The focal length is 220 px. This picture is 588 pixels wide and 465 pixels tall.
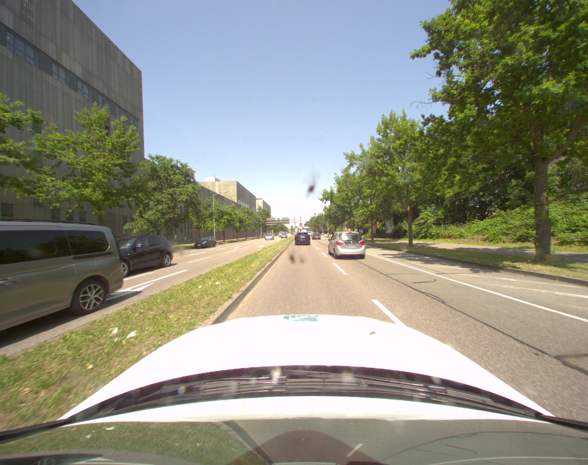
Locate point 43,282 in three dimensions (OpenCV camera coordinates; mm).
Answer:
(-4096, 814, 3536)

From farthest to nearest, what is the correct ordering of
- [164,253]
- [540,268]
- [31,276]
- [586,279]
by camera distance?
[164,253] > [540,268] > [586,279] > [31,276]

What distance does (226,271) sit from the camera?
762 centimetres

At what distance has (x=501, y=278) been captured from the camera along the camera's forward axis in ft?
22.7

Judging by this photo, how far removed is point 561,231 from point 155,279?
22086 millimetres

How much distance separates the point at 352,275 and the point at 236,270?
4114 mm

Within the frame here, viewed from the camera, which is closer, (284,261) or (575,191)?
(284,261)

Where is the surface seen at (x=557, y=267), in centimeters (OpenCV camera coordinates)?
(880, 122, 746)

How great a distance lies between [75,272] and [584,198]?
25.6 m

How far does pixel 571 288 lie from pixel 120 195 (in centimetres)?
2771

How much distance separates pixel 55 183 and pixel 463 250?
29735mm

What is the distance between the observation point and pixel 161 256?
10.9 m

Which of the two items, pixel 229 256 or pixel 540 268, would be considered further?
pixel 229 256

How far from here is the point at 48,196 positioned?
16.3 metres

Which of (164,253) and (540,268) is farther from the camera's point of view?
(164,253)

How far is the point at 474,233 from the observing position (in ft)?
65.2

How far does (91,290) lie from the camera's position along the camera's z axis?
4324mm

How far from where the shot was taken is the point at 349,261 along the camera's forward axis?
1140cm

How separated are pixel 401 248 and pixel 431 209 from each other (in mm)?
12971

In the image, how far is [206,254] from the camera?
1855 cm

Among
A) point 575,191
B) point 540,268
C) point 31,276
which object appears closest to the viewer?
point 31,276

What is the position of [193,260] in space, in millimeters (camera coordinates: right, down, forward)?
(-6937, 1885, 14563)

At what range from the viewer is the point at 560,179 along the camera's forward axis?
55.9ft
